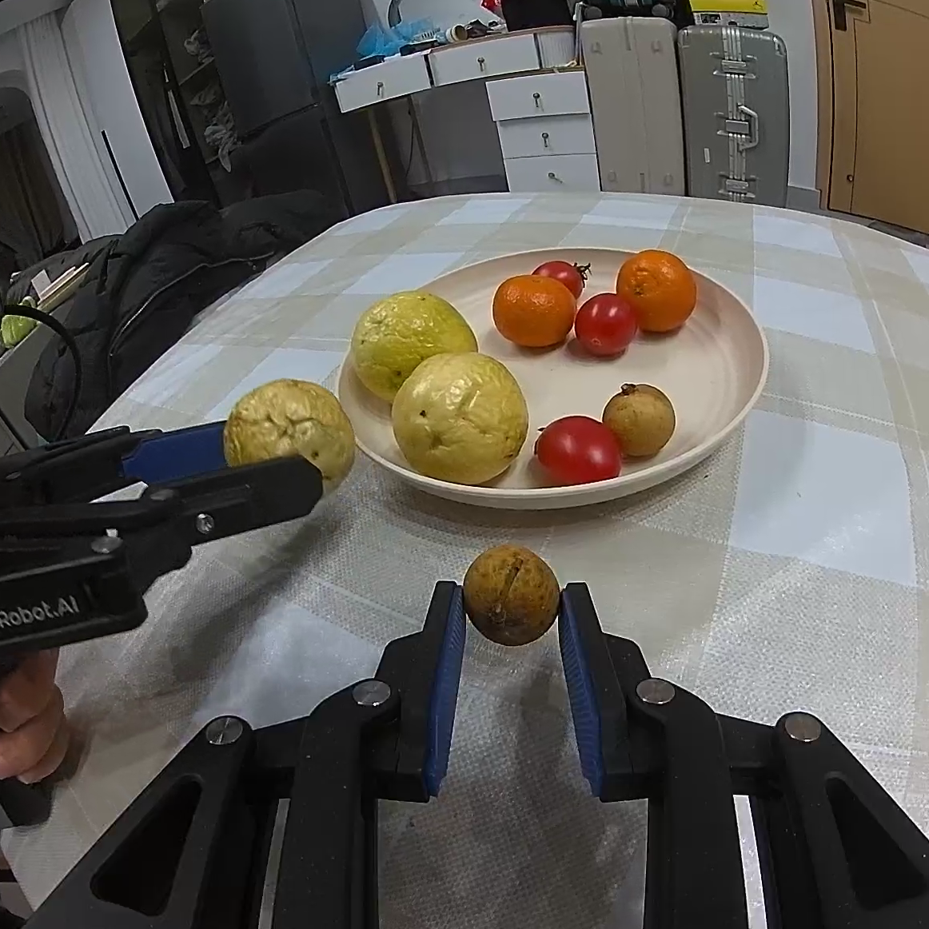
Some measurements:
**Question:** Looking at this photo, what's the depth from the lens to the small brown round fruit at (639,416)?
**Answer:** Approximately 16.7 centimeters.

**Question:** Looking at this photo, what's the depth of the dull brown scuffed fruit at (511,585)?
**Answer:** Approximately 11.4 centimeters.

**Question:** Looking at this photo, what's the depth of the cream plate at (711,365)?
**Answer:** Approximately 21.3 centimeters.

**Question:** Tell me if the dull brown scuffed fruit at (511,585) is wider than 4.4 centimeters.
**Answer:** No.

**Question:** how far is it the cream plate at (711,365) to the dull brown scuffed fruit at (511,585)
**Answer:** Approximately 15.8 centimeters.

